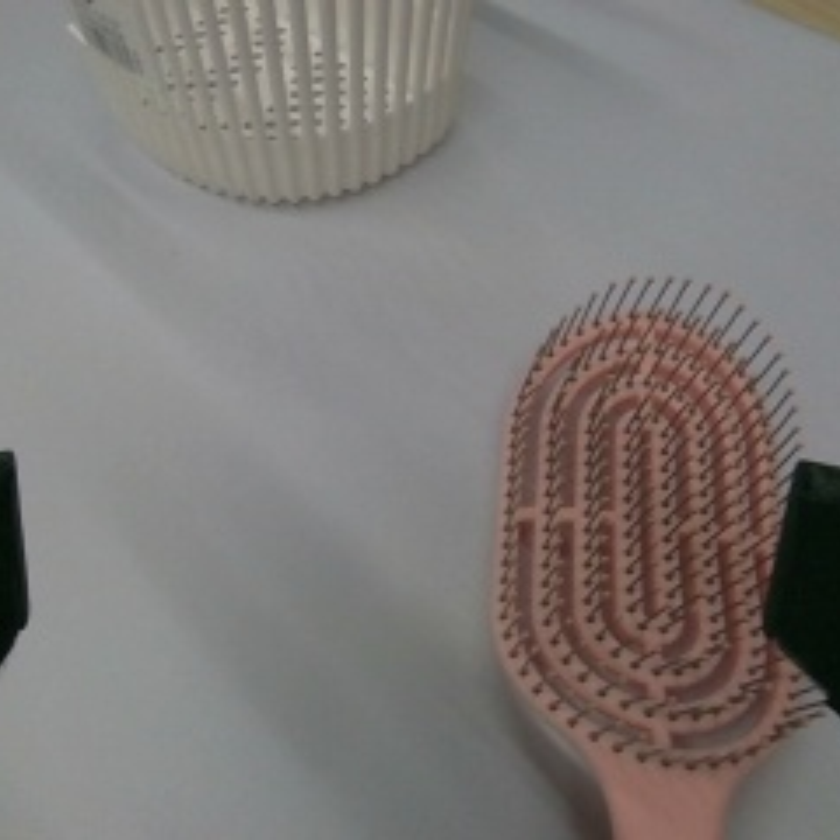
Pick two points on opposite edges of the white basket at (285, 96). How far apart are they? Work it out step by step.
True size ≈ 11.9 cm
Edges: (110, 101), (456, 101)
Apparent size = 456 - 110 = 346 px
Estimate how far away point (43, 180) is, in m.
0.284
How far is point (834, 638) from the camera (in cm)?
8.0
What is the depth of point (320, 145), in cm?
24.2
